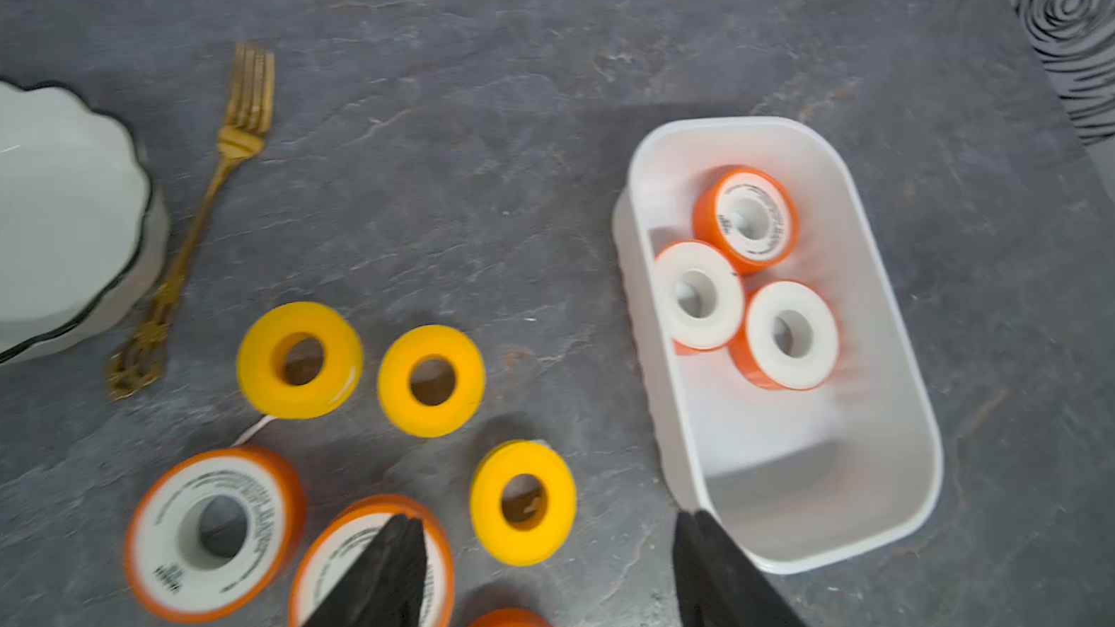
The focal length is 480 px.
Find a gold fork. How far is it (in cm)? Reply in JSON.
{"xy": [139, 362], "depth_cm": 25.7}
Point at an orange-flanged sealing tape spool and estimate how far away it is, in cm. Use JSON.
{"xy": [187, 584], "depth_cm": 22.1}
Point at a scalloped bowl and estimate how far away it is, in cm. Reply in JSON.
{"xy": [22, 224], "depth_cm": 25.7}
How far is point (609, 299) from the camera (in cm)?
33.0
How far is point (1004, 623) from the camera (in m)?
0.330
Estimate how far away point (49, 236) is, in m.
0.258
